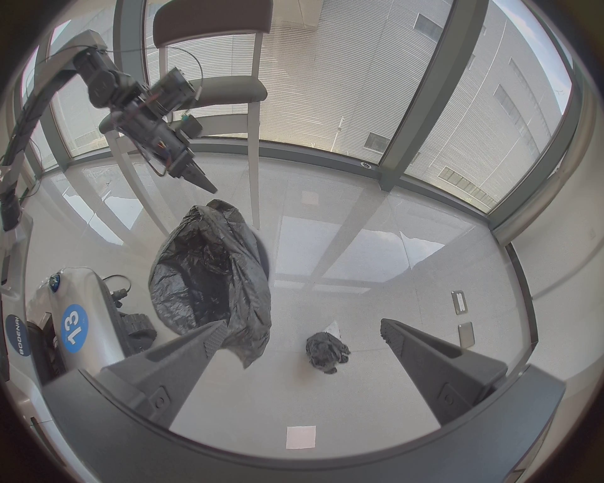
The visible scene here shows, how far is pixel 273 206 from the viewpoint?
66.3 centimetres

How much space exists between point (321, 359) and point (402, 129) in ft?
3.397

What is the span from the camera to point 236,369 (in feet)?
1.128

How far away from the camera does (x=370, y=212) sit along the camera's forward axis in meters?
0.743

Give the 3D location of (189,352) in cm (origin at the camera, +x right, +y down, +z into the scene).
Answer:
(-4.6, 4.6, 5.1)

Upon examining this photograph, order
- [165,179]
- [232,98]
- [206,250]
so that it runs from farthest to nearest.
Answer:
1. [165,179]
2. [206,250]
3. [232,98]

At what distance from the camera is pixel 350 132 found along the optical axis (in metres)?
0.766

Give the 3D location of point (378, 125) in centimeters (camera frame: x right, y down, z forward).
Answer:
(42.0, -62.5, 71.3)

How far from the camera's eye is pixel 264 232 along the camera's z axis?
0.586 meters

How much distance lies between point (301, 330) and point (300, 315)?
1.69 inches

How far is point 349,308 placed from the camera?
19.00 inches

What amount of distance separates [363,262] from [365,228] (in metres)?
0.175

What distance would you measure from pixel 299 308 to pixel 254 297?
27.4 centimetres

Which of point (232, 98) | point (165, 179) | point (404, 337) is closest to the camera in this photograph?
point (404, 337)

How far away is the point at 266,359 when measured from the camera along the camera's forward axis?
1.221 ft

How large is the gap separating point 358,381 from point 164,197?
1015mm

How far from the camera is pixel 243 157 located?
0.817 meters

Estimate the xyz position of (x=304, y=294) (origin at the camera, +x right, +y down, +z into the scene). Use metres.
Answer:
(0.010, 0.163, 0.486)

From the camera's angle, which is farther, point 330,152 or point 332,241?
point 330,152

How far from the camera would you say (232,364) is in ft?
1.144

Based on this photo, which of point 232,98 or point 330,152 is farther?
point 330,152

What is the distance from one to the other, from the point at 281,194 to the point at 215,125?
450 millimetres
